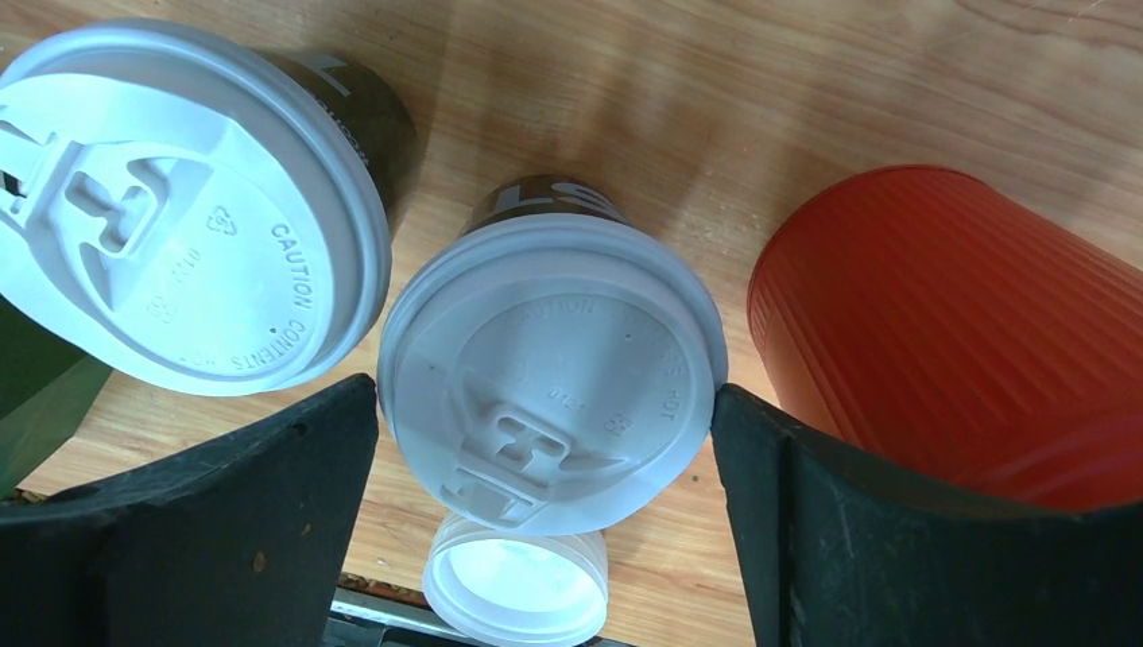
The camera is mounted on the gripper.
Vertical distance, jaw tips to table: 9.6 cm
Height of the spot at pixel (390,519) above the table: 0.0 cm
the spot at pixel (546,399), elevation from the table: 10.9 cm
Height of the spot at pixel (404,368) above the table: 10.9 cm
